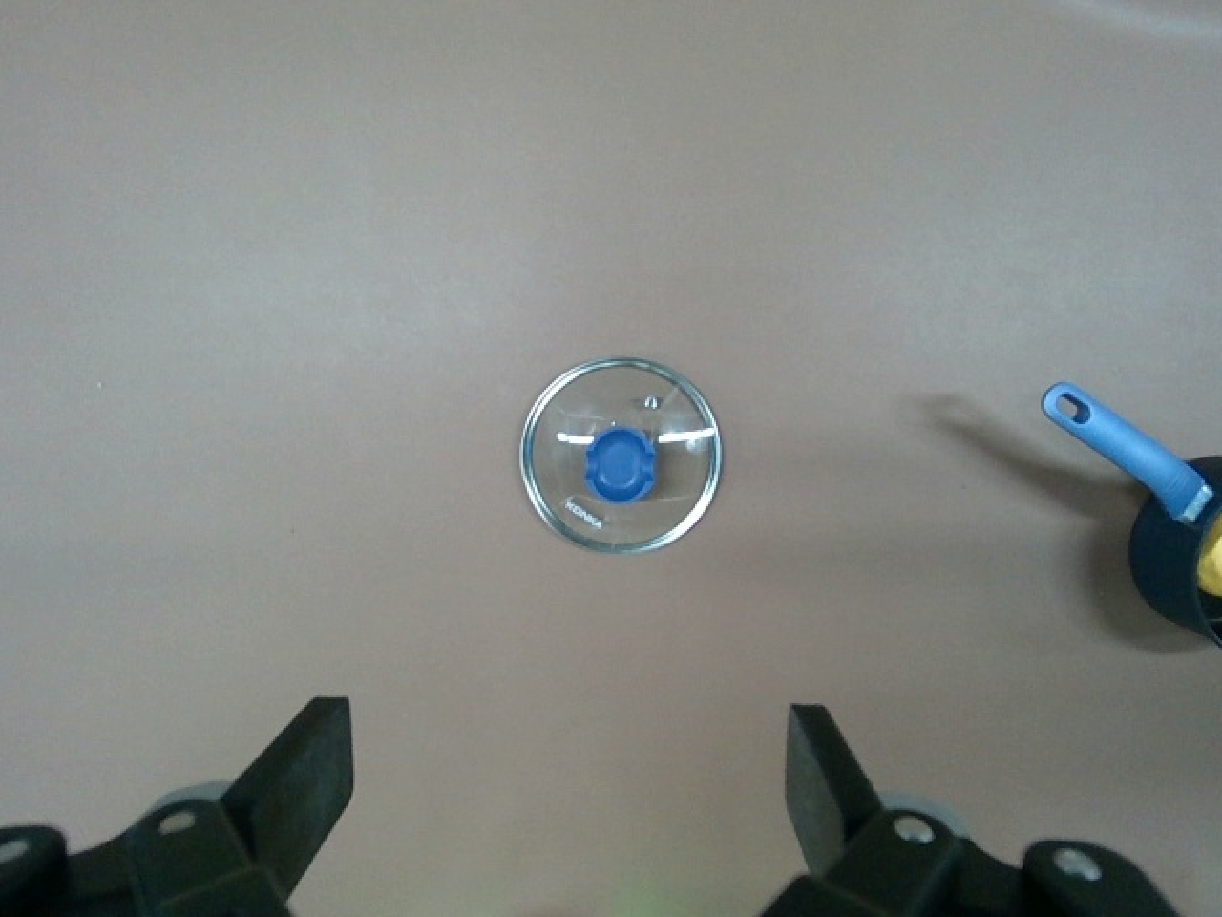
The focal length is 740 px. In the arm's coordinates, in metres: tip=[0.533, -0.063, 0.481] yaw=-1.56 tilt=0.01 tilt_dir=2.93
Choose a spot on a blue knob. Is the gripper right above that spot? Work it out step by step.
Blue knob: at (621, 453)
Going straight down, the gripper lands at: (606, 490)
Gap right in the picture ≈ 0.013 m
Gap up in the picture ≈ 0.030 m
Picture right, in the arm's axes = (cos(yaw), sin(yaw)) = (cos(-1.56), sin(-1.56)) = (0.011, -1.000)
Picture up, in the arm's axes = (-sin(yaw), cos(yaw)) = (1.000, 0.011)
Move = gap right * picture right + gap up * picture up = 0.013 * (0.011, -1.000) + 0.030 * (1.000, 0.011) = (0.030, -0.013) m
Target = tip + move = (0.533, -0.063) + (0.030, -0.013) = (0.563, -0.076) m
Distance to move = sqrt(0.030^2 + (-0.013)^2) = 0.033 m
Lined up (within 0.02 m)? 0.033 >= 0.02, so no
